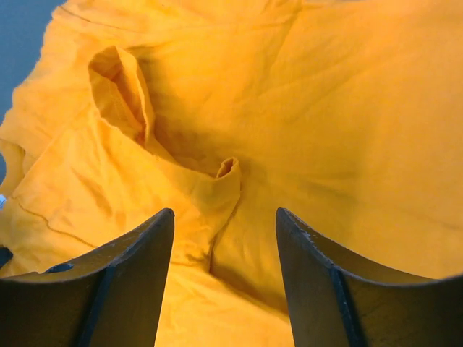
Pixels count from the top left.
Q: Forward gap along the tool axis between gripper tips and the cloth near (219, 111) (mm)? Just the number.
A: 69
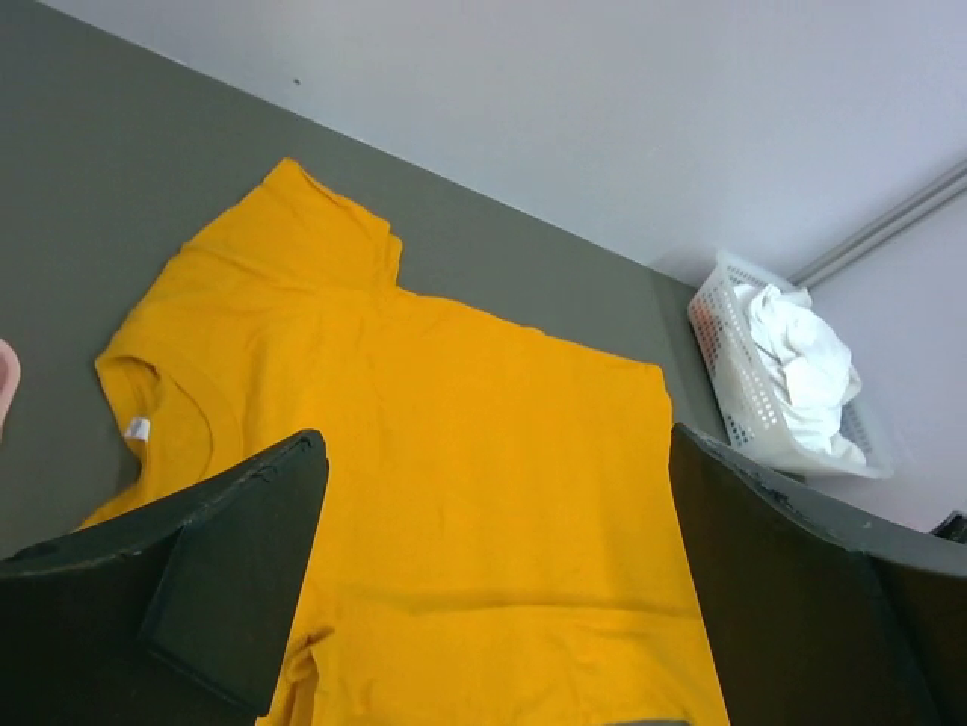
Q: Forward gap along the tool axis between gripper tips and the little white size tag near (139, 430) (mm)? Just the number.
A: 135
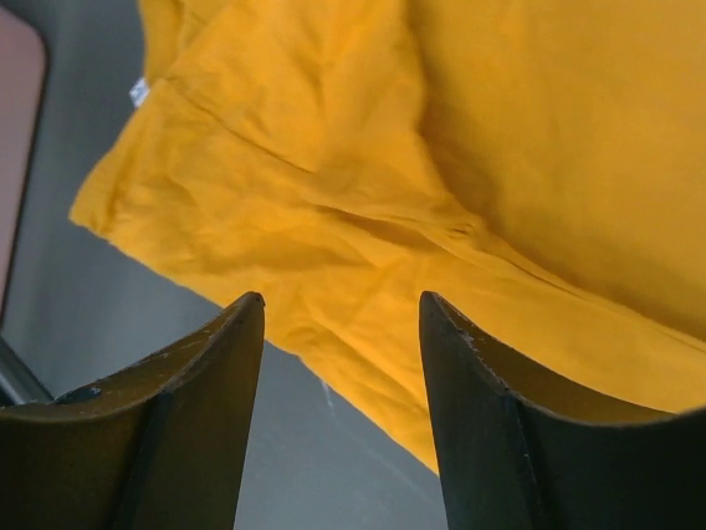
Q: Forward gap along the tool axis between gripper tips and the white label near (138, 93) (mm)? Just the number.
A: 170
